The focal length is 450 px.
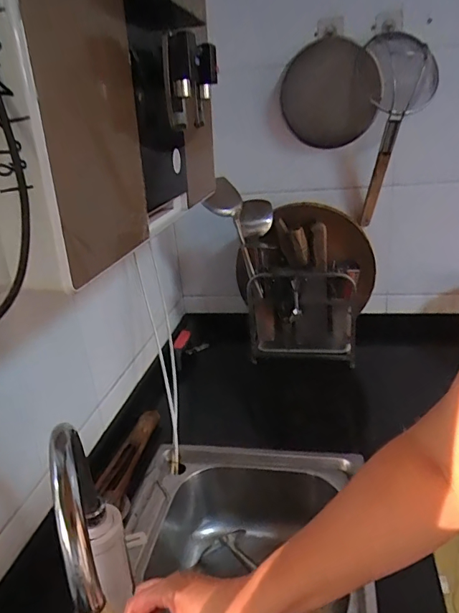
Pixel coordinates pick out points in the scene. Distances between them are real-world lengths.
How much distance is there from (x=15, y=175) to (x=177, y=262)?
0.856 m

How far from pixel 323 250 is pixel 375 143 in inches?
11.65

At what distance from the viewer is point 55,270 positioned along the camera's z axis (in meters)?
0.386

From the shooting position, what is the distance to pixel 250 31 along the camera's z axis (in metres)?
0.909

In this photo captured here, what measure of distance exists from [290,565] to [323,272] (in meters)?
0.736

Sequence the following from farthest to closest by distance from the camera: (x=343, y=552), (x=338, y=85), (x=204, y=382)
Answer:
(x=204, y=382) > (x=338, y=85) > (x=343, y=552)

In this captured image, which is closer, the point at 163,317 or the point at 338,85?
the point at 338,85

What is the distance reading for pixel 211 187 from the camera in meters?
0.885

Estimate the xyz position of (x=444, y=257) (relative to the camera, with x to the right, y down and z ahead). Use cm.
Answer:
(55.5, -12.7, 116.6)

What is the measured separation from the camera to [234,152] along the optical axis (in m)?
1.112

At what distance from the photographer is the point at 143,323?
1040mm

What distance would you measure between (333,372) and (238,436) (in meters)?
0.331

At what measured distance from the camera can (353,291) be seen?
3.440ft

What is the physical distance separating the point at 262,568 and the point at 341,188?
0.919m

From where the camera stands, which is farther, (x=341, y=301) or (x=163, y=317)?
(x=163, y=317)

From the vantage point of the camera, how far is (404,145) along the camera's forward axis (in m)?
1.025

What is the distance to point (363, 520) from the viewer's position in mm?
397

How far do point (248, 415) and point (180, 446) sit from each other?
1.370 feet

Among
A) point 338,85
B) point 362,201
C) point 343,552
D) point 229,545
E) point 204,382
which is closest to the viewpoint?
point 343,552

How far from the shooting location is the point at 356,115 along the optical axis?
104.5 cm

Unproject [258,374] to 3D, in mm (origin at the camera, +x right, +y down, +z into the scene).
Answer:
(83, 195, 1296)

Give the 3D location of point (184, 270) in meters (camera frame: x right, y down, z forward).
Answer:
(-0.125, -0.099, 1.257)

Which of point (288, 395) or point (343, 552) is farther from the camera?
point (288, 395)
